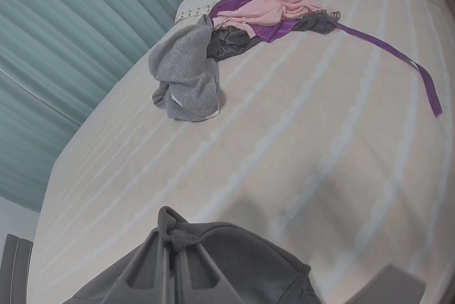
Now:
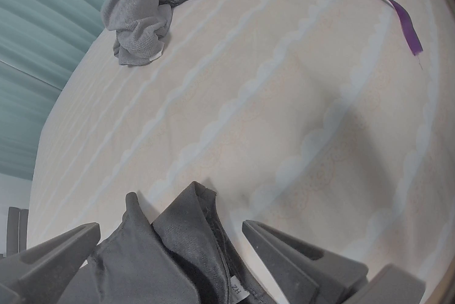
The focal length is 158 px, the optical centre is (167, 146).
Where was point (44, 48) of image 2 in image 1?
[65, 82]
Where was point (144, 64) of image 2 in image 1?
[198, 121]
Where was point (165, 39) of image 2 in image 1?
[219, 97]
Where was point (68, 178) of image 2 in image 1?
[98, 231]
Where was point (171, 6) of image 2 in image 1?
[216, 60]
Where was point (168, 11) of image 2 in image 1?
[214, 66]
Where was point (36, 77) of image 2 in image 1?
[55, 109]
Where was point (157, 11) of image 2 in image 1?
[206, 65]
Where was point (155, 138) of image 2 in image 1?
[231, 208]
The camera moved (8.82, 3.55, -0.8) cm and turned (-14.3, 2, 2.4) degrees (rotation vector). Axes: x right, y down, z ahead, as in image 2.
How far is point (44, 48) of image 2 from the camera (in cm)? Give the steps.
Match in image 1: (65, 82)
Lens distortion: too large to triangulate
Depth by eye ≈ 101.4 cm
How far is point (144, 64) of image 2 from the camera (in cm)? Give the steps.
Match in image 1: (198, 121)
Lens distortion: too large to triangulate
Depth by eye ≈ 27.4 cm
